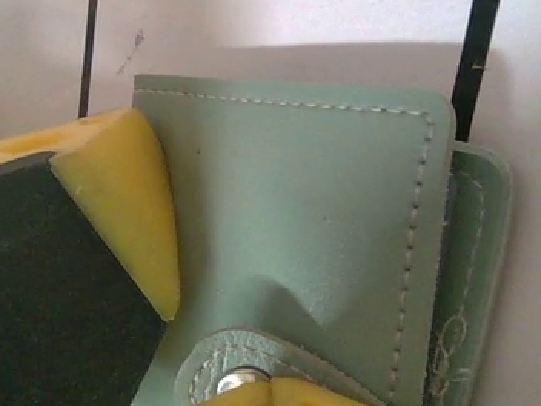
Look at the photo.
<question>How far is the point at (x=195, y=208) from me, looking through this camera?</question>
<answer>I'd estimate 10.8 cm.</answer>
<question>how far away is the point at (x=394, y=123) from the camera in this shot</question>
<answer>About 8.5 cm.</answer>
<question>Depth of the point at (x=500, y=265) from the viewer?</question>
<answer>Somewhere near 8.6 cm.</answer>
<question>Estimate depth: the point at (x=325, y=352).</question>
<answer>That's 9.3 cm.</answer>
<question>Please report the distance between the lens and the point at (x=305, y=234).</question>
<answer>Approximately 9.4 cm.</answer>
